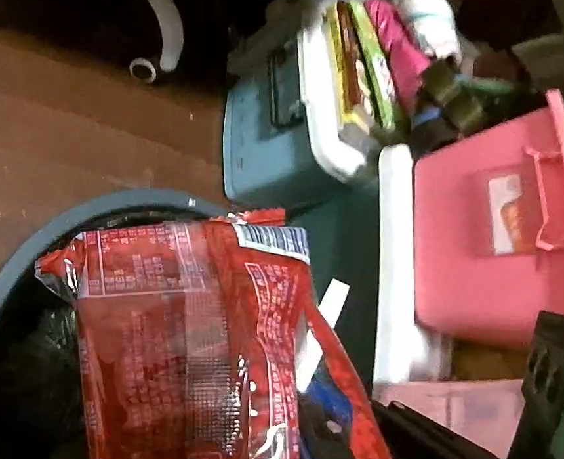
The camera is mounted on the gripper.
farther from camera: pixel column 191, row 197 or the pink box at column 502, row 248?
the pink box at column 502, row 248

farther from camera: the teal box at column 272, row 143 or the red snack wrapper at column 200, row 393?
the teal box

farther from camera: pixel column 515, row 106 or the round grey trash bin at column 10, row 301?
pixel column 515, row 106

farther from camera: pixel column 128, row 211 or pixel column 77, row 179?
pixel column 77, row 179

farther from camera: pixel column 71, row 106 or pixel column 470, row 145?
pixel column 71, row 106

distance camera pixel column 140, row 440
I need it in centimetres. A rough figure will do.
approximately 8 centimetres

